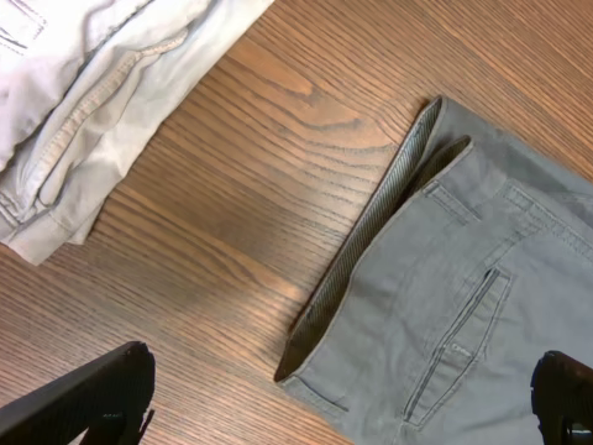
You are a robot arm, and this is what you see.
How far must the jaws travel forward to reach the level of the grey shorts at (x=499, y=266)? 201 mm.
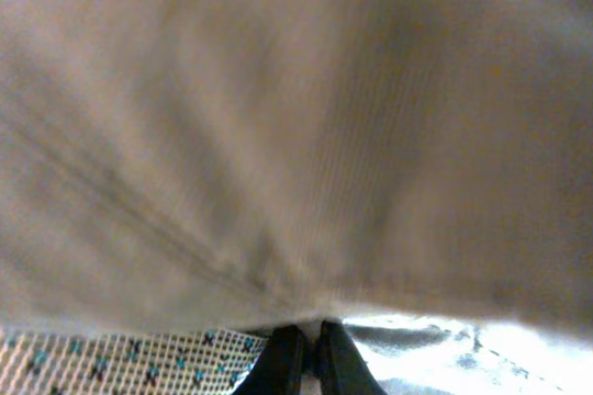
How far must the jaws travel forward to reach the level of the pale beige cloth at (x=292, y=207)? 25 mm.
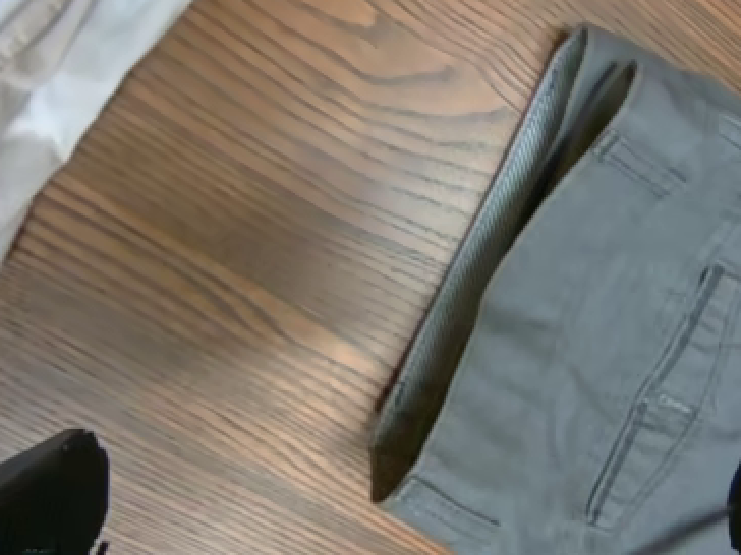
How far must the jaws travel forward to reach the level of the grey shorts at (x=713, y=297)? 204 mm.
